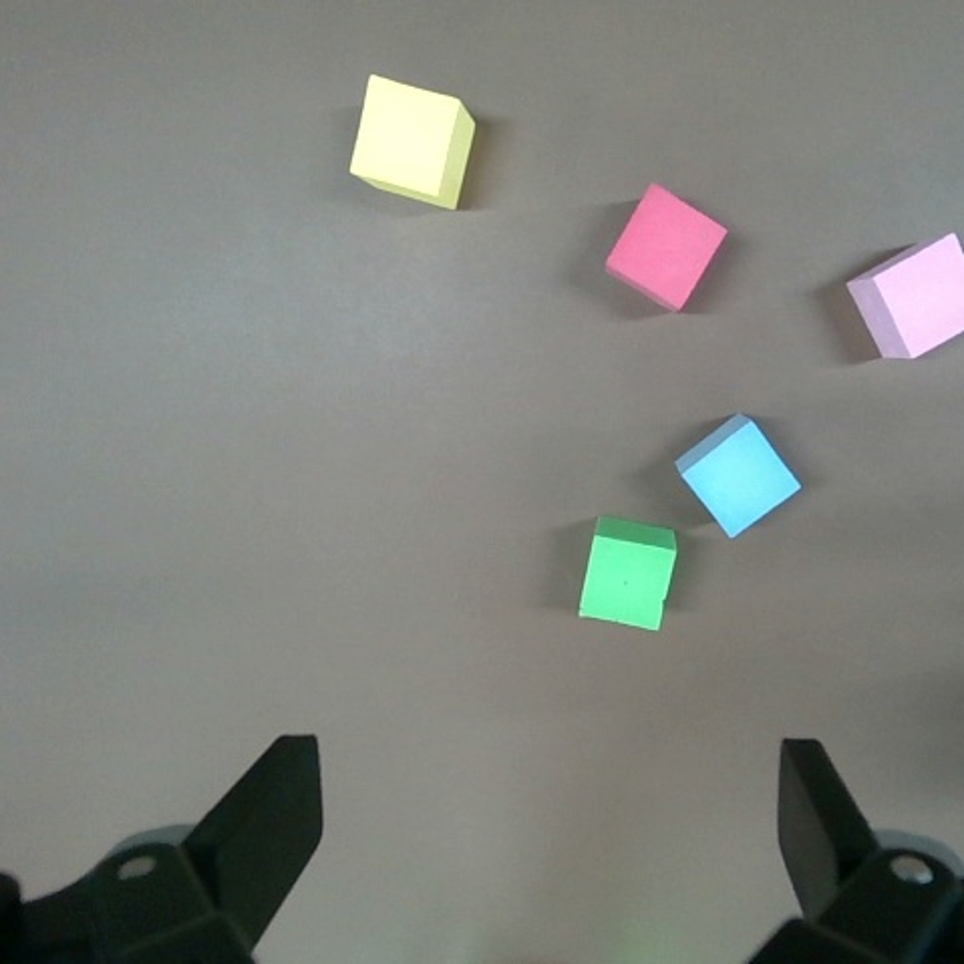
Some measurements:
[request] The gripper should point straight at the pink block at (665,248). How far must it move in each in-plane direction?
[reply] 0.054 m to the right and 0.190 m up, then it's aligned.
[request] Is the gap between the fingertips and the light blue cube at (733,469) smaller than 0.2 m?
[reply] No
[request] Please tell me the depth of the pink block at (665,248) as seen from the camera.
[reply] Estimated at 0.515 m.
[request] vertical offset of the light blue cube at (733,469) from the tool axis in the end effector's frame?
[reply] The up/down offset of the light blue cube at (733,469) from the tool axis, in the gripper's own frame, is 0.043 m up.
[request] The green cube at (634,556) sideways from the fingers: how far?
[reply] From here, 0.036 m to the right.
